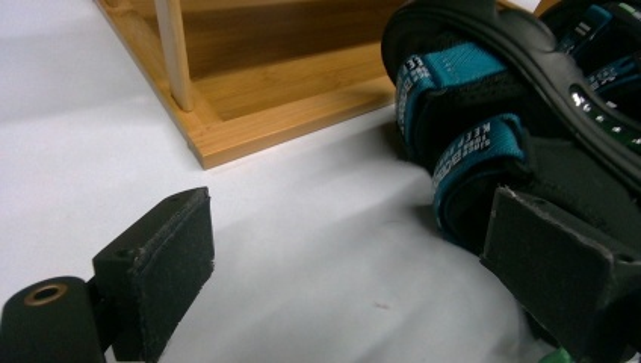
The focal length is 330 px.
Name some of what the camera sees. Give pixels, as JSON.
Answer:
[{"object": "blue-strapped sandal", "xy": [484, 114]}]

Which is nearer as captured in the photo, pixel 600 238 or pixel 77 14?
pixel 600 238

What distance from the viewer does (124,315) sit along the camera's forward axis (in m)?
0.063

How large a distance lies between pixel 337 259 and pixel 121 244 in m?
0.095

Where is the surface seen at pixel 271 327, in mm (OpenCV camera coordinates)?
(-18, 54, 122)

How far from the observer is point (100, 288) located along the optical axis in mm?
62

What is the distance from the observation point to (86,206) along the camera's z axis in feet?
0.464

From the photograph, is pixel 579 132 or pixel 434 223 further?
pixel 434 223

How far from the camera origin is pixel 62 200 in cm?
14.1

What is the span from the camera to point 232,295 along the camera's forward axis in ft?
0.417

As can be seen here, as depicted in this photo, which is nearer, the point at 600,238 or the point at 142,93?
the point at 600,238

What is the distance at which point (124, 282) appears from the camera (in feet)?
0.199

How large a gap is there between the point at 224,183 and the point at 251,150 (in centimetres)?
2.5

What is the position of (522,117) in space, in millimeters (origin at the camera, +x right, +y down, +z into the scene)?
(88, -28, 143)

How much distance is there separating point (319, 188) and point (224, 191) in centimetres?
4.7

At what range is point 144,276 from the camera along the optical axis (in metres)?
0.063

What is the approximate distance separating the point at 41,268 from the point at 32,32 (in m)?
0.184

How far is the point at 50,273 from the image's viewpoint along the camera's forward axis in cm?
12.2
